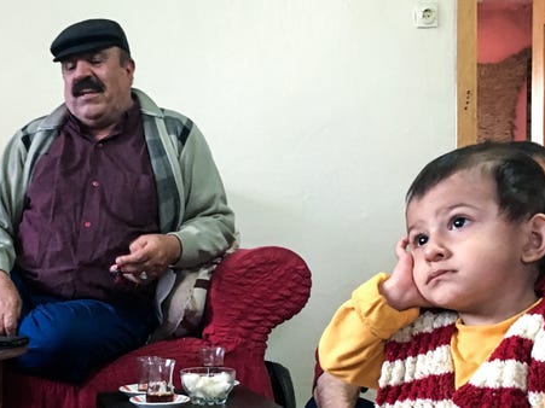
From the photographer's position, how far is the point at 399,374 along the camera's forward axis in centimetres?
99

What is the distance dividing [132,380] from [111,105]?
0.78 m

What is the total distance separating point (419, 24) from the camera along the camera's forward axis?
2.72 metres

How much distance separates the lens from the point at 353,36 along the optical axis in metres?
2.70

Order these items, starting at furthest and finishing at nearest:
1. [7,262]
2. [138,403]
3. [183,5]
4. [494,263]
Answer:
1. [183,5]
2. [7,262]
3. [138,403]
4. [494,263]

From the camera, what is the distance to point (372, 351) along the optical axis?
3.31ft

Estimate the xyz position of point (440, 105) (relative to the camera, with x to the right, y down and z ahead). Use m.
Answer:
(0.59, -0.35, 2.73)

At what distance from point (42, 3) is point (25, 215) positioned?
2.83 ft

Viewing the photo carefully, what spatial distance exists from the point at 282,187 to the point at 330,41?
54cm

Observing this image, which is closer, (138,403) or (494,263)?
(494,263)

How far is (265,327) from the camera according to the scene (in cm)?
183

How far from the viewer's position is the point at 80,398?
1674 millimetres

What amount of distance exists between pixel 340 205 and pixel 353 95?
1.28 ft

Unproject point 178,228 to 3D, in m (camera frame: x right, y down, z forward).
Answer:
(-0.25, 0.07, 2.07)

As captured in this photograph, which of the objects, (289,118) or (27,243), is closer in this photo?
(27,243)

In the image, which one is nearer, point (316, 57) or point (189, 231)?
point (189, 231)

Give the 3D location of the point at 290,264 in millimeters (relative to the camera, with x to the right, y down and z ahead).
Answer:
(43, 145, 1834)

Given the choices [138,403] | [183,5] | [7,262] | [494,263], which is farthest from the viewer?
[183,5]

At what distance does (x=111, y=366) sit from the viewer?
171cm

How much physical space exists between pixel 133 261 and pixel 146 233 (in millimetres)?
191

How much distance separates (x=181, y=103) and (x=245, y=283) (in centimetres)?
96

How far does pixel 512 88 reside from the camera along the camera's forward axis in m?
5.25

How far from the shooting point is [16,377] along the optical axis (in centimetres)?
168
